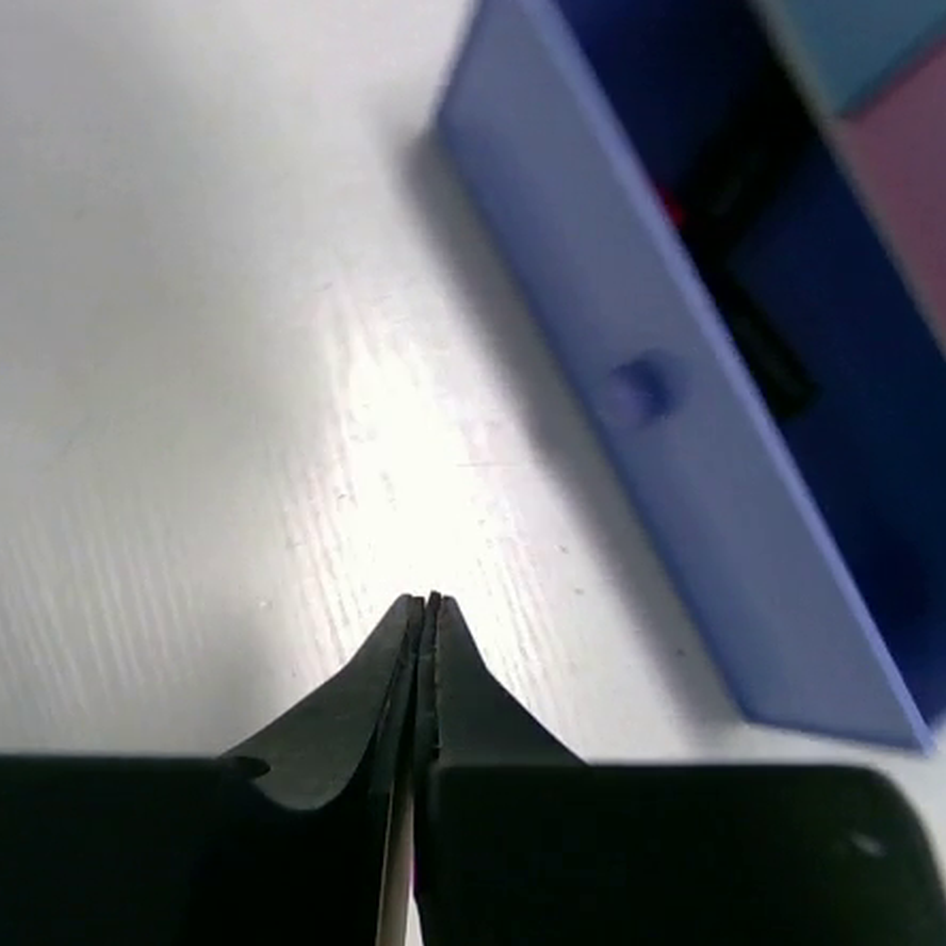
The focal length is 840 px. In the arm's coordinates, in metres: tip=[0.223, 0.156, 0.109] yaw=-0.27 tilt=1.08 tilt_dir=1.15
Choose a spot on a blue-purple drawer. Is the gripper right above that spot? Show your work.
Blue-purple drawer: pixel (836, 586)
Going straight down, the gripper lands at: (345, 636)
Error right in the image ≈ 0.106 m
Error up in the image ≈ 0.011 m
Image right, in the arm's axes = (cos(yaw), sin(yaw)) = (cos(-0.27), sin(-0.27)) = (0.964, -0.267)
Image up, in the arm's axes = (-sin(yaw), cos(yaw)) = (0.267, 0.964)
Move = error right × image right + error up × image up = 0.106 × (0.964, -0.267) + 0.011 × (0.267, 0.964) = (0.105, -0.018) m
Goal = tip + move = (0.223, 0.156) + (0.105, -0.018) = (0.328, 0.138) m
Length of the move = √(0.105² + (-0.018)²) = 0.107 m
Lined up (within 0.02 m)? 0.107 ≥ 0.02, so no
